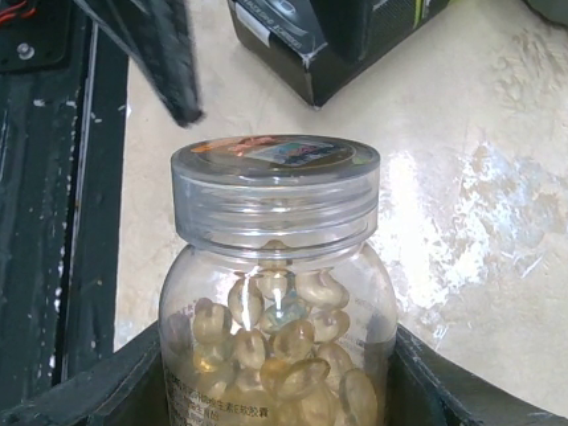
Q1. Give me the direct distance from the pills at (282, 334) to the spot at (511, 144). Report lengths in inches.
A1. 12.8 in

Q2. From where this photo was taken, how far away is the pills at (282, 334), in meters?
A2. 0.090 m

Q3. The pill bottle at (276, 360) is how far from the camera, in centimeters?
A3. 9.0 cm

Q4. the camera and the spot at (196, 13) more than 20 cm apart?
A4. yes

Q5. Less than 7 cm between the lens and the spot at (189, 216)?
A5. no

